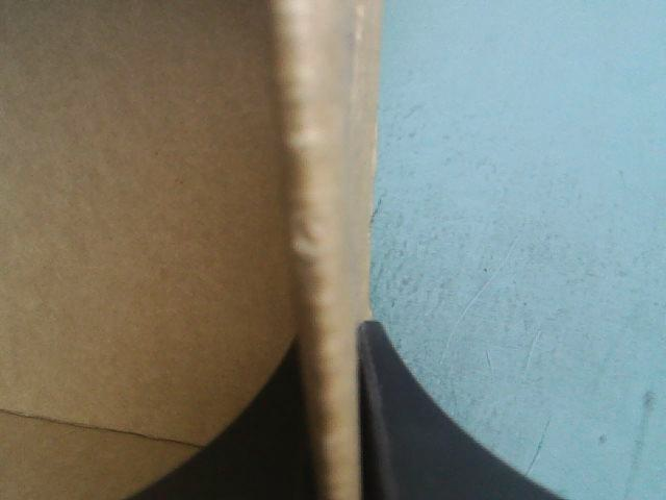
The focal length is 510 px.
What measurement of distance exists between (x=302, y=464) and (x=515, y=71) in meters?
0.362

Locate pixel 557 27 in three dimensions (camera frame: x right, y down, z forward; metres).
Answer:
(0.166, -0.146, 0.382)

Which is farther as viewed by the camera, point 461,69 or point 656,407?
point 461,69

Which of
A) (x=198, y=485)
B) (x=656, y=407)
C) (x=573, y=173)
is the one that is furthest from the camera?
(x=573, y=173)

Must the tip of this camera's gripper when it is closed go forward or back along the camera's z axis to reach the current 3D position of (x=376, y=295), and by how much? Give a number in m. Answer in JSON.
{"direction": "forward", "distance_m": 0.205}

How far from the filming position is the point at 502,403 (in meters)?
0.308

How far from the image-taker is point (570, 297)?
1.067ft

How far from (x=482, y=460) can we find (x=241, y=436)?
0.110ft

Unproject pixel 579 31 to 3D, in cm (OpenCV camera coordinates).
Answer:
(18.2, -14.3, 38.1)

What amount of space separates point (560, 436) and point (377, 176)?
19.3 cm

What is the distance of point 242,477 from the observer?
6.3cm

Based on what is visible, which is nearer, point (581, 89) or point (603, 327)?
point (603, 327)

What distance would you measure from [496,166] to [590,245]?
78 millimetres

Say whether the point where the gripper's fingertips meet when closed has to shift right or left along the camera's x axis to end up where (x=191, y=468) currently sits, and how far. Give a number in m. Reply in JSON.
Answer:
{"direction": "left", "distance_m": 0.019}

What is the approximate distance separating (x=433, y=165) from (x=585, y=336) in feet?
0.471

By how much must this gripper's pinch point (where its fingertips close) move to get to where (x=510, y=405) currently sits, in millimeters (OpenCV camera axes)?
(105, 75, 185)

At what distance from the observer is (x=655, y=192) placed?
0.345 metres

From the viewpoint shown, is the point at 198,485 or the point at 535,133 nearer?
the point at 198,485

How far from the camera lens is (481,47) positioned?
37.8 cm

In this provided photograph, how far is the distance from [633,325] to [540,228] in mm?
79

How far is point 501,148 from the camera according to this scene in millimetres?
355

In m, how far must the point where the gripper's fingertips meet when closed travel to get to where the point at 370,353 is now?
0.023

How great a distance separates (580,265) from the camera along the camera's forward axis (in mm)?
331

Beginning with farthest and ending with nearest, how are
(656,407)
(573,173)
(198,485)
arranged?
1. (573,173)
2. (656,407)
3. (198,485)

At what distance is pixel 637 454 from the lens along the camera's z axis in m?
0.299

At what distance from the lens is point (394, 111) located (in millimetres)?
363

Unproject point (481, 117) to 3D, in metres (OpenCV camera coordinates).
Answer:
(0.105, -0.076, 0.362)
